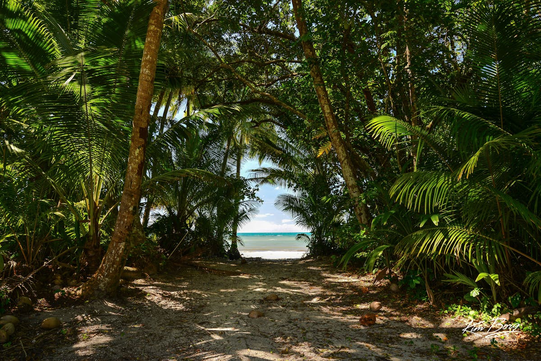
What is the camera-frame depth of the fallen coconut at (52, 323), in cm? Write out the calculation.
Opposite edges: (40, 326), (60, 321)
Actual size parallel to the image plane ≈ 21.5 cm
Size in the image = √((60 − 40)² + (326 − 321)²) = 21 px
Focal length ≈ 320 px
Distance from the camera = focal length × actual size / size in the image = 320 × 21.5 / 21 = 327.6 cm
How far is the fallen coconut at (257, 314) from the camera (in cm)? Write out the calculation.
Opposite edges: (248, 314), (264, 314)
Actual size parallel to the image plane ≈ 20.0 cm
Size in the image = 264 − 248 = 16 px
Distance from the camera = focal length × actual size / size in the image = 320 × 20.0 / 16 = 400.0 cm
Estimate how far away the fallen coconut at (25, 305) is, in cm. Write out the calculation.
Opposite edges: (16, 304), (32, 304)
Actual size parallel to the image plane ≈ 18.6 cm
Size in the image = 32 − 16 = 16 px
Distance from the camera = focal length × actual size / size in the image = 320 × 18.6 / 16 = 372.0 cm
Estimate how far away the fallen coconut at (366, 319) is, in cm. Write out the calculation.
Opposite edges: (359, 319), (376, 319)
Actual size parallel to the image plane ≈ 18.9 cm
Size in the image = 376 − 359 = 17 px
Distance from the camera = focal length × actual size / size in the image = 320 × 18.9 / 17 = 355.8 cm
